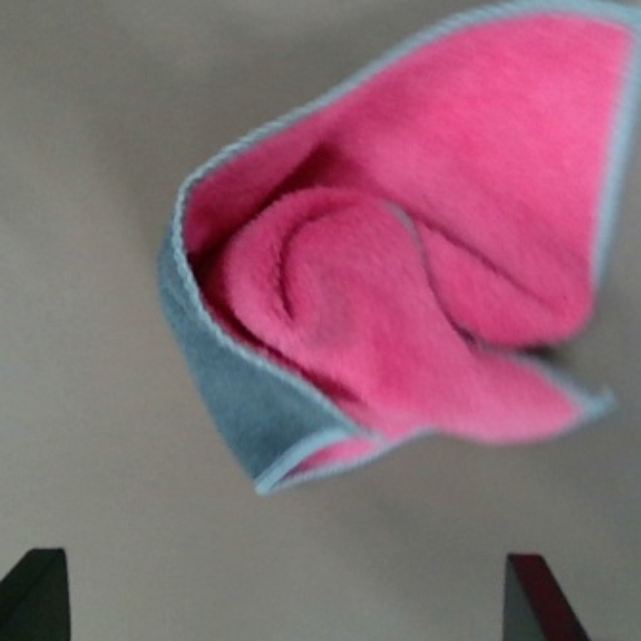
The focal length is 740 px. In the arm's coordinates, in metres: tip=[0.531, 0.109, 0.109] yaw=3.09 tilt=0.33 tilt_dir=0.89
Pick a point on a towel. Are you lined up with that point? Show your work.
Towel: at (423, 257)
Going straight down, the gripper lands at: (347, 420)
Offset right in the image ≈ 0.019 m
Offset up in the image ≈ 0.045 m
Image right, in the arm's axes = (cos(yaw), sin(yaw)) = (cos(3.09), sin(3.09)) = (-0.999, 0.052)
Image up, in the arm's axes = (-sin(yaw), cos(yaw)) = (-0.052, -0.999)
Move = offset right × image right + offset up × image up = 0.019 × (-0.999, 0.052) + 0.045 × (-0.052, -0.999) = (-0.021, -0.044) m
Target = tip + move = (0.531, 0.109) + (-0.021, -0.044) = (0.510, 0.065) m
Distance to move = √((-0.021)² + (-0.044)²) = 0.049 m
Lined up (within 0.02 m)? 0.049 ≥ 0.02, so no
